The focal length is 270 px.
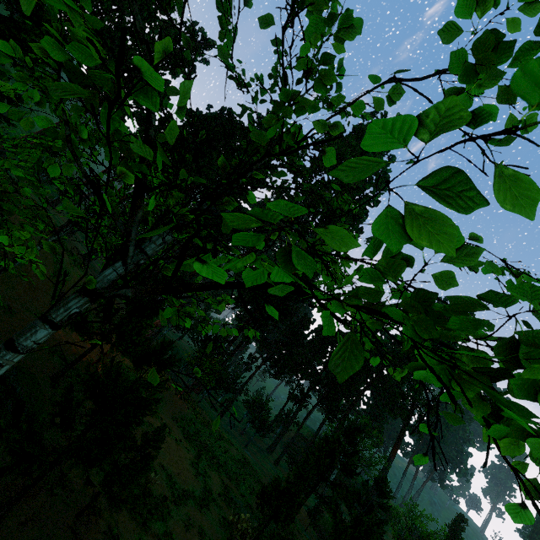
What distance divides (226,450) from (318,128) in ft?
103

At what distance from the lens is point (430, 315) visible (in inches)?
116

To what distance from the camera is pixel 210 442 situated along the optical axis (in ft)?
83.0

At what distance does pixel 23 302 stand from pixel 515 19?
1004 inches

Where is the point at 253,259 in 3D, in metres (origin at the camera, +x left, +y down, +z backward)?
(0.12, -0.08, -2.02)

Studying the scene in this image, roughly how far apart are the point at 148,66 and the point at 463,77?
347cm

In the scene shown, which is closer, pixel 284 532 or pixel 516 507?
pixel 516 507

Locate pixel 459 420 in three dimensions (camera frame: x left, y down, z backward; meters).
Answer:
(-1.86, 1.48, -2.66)

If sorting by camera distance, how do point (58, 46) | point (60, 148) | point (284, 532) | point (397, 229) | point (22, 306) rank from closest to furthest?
point (397, 229), point (58, 46), point (60, 148), point (22, 306), point (284, 532)

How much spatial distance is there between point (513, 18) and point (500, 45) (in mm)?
323

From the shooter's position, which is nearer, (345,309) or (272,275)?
(272,275)

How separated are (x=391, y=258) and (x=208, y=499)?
2226 centimetres

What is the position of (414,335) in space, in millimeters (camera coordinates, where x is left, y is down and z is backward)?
(-1697, 767, -3166)

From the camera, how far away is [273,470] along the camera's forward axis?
39.8 meters

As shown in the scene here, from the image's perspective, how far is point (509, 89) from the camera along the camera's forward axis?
3.06 metres

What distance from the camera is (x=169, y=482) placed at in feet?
52.1

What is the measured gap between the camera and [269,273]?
37.5 m

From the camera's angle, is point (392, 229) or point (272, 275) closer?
point (392, 229)

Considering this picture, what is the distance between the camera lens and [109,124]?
279 centimetres

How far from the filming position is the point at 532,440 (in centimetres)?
209

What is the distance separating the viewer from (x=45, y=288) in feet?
69.7

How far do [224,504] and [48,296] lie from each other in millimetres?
20550

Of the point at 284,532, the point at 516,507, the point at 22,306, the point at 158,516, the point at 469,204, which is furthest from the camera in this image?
the point at 284,532
